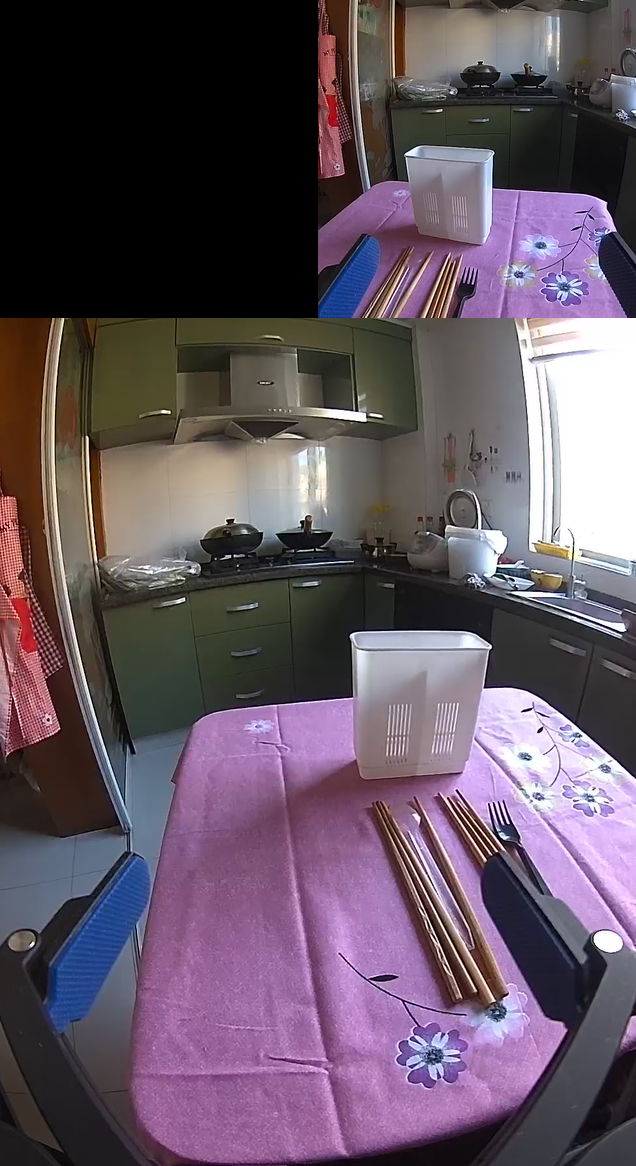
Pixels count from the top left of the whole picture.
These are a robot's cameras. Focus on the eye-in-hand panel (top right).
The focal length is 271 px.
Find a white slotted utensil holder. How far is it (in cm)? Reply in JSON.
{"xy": [451, 192], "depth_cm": 43.4}
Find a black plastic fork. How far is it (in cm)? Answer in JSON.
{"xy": [459, 308], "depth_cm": 32.0}
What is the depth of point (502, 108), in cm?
191.9
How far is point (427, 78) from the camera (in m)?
2.296
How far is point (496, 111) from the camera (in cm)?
192.2
